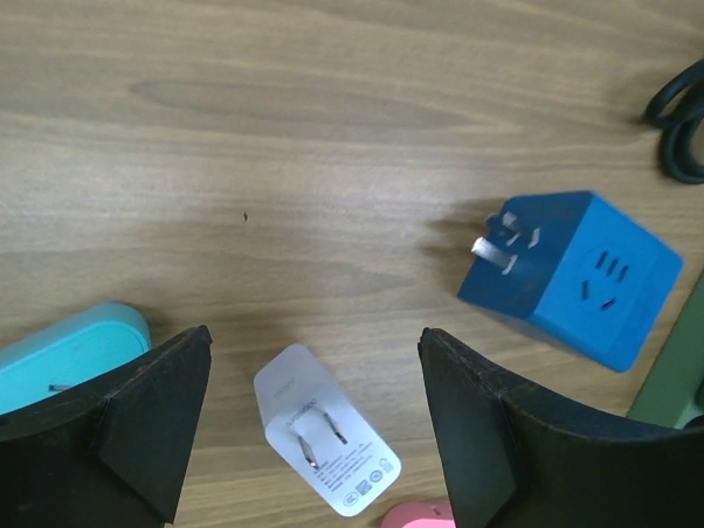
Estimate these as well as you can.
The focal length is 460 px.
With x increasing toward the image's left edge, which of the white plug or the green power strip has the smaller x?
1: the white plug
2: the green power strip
2

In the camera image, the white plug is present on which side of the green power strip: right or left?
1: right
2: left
2

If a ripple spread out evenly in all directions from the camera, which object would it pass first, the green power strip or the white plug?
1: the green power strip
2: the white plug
2

